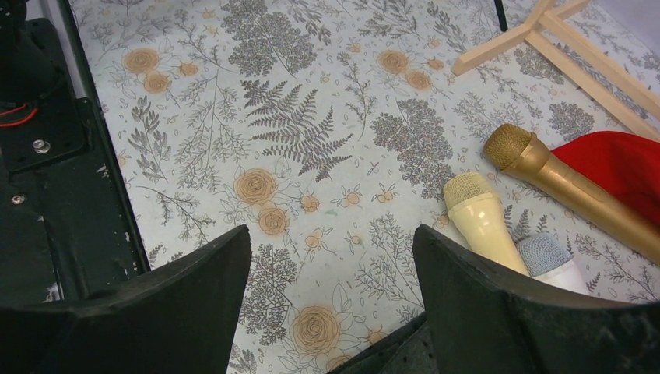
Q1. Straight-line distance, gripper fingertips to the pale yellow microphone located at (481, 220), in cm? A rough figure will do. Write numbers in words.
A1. Twenty centimetres.

